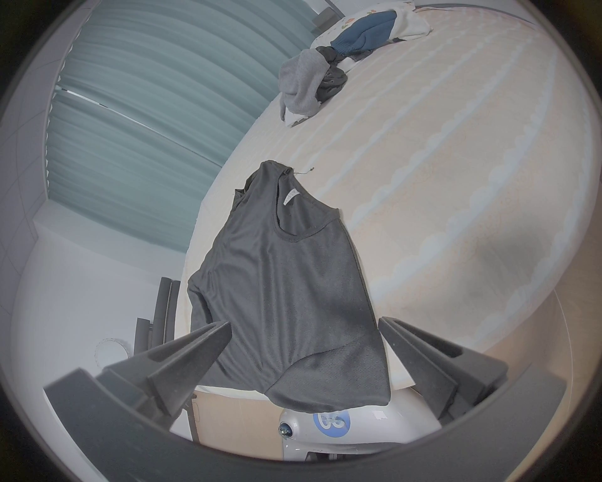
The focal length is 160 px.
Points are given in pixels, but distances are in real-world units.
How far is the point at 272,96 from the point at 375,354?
169.7 centimetres

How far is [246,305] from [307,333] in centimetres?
13.9

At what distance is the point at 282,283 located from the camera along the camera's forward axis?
0.691 ft

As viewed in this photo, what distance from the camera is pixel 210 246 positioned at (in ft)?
1.837

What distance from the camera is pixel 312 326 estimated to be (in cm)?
15.8

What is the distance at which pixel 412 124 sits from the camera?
149mm

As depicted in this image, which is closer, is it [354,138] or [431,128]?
[431,128]

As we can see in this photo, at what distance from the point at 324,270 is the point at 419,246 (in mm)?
96

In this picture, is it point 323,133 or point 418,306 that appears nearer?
point 418,306

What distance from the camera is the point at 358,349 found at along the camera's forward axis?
0.117 m

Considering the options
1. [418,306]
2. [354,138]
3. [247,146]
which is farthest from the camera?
[247,146]

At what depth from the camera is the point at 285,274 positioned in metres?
0.215

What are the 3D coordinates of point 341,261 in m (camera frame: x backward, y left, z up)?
(-0.163, -0.042, -0.021)

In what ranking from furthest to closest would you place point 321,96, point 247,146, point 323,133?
point 247,146 > point 321,96 > point 323,133

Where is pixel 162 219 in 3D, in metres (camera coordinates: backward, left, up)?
(-1.720, 1.808, 0.286)

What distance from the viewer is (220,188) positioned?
33.99 inches

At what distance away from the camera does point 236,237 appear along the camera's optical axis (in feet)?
1.227

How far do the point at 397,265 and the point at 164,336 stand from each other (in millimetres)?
2467

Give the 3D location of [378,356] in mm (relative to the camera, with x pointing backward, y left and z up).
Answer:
(-107, -63, -93)

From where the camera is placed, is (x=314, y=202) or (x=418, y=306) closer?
(x=418, y=306)

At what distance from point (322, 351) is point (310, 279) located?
77mm

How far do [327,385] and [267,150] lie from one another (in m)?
0.569

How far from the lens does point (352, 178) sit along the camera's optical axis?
19.5 cm
